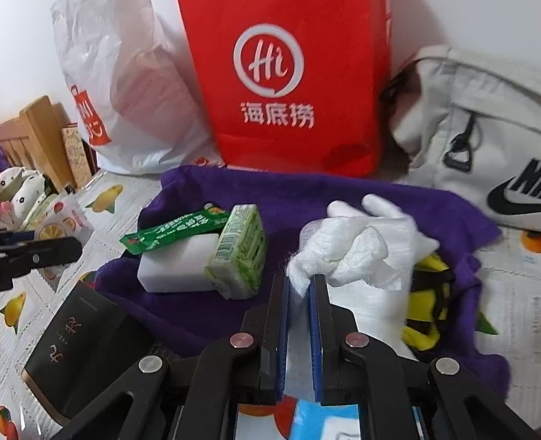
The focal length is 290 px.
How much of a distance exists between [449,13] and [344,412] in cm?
42.7

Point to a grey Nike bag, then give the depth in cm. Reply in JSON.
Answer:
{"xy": [525, 151], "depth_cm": 19.9}

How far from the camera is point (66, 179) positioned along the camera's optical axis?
821 millimetres

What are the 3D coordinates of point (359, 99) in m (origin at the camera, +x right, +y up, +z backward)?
(0.089, 0.123, -0.270)

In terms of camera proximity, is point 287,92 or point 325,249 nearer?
point 325,249

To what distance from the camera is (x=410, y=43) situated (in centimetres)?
30.2

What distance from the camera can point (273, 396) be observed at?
0.214 ft

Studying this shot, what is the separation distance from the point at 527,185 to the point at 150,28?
491mm

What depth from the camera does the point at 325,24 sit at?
9.01 inches

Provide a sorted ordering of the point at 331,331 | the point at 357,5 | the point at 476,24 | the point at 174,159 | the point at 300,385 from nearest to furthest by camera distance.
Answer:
1. the point at 331,331
2. the point at 300,385
3. the point at 357,5
4. the point at 476,24
5. the point at 174,159

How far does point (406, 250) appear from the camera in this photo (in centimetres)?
17.1

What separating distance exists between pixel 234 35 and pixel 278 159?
0.167m

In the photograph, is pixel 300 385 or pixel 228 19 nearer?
pixel 300 385

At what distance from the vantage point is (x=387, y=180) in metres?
0.356

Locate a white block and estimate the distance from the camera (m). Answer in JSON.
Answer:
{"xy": [178, 268], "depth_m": 0.259}

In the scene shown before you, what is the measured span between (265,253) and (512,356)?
26.0 cm

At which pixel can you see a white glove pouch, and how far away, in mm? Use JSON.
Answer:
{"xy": [363, 251], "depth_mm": 117}

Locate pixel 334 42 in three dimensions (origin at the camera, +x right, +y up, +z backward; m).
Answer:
(0.059, 0.170, -0.239)

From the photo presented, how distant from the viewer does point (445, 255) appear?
22.5cm

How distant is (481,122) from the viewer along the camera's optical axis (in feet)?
0.722
